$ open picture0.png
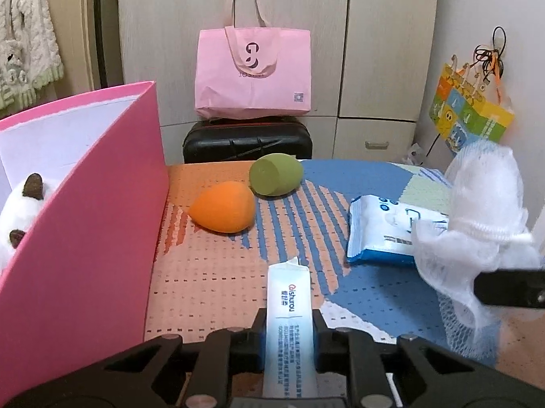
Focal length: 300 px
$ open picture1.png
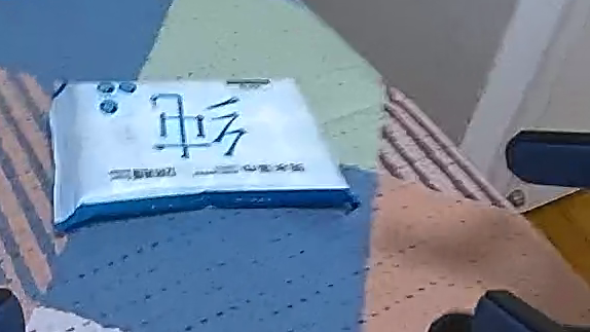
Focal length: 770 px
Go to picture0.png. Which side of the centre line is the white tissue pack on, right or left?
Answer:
Right
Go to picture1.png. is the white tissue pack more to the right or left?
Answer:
Left
